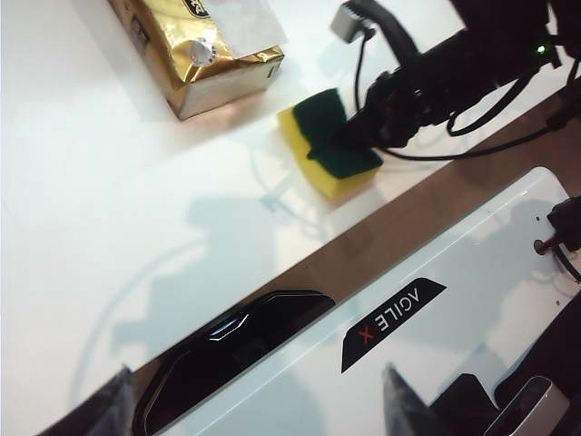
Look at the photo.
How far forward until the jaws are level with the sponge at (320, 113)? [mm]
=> 345 mm
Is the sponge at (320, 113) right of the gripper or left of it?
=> right
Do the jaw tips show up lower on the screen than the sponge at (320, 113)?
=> yes
